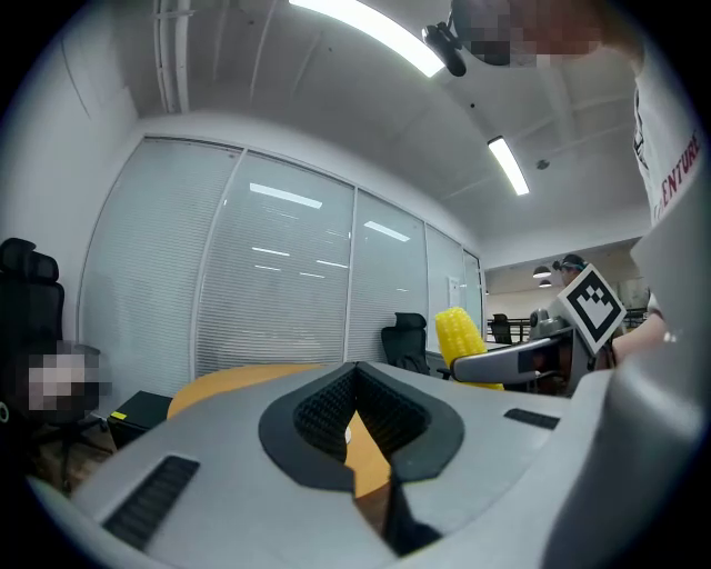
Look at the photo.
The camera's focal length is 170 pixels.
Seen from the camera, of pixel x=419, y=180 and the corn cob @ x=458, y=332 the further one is pixel x=419, y=180.
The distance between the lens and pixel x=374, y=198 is 170 cm.
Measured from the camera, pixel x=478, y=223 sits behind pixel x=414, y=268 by 144 cm.
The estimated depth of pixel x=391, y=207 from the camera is 181 cm.
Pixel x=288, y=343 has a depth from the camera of 110 cm.
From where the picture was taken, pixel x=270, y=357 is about 102 cm away.
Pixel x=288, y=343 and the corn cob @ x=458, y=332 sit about 116 cm from each other.
